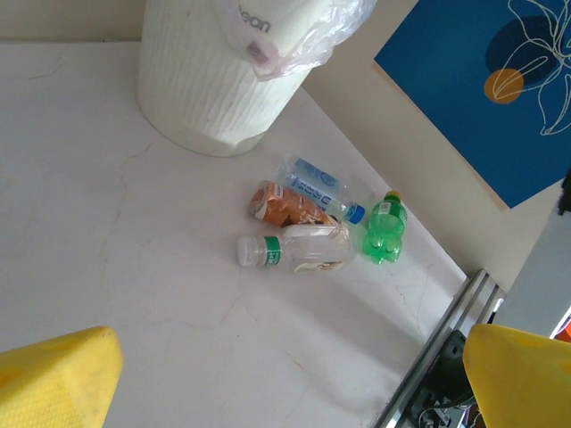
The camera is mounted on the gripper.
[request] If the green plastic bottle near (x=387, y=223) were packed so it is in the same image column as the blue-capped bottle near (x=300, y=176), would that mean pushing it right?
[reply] No
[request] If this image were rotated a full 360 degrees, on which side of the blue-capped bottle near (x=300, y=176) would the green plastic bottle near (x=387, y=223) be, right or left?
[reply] Right
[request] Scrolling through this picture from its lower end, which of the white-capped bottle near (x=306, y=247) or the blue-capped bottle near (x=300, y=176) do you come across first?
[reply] The white-capped bottle
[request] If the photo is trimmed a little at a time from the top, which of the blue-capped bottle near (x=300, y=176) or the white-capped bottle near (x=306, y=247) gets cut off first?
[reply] The blue-capped bottle
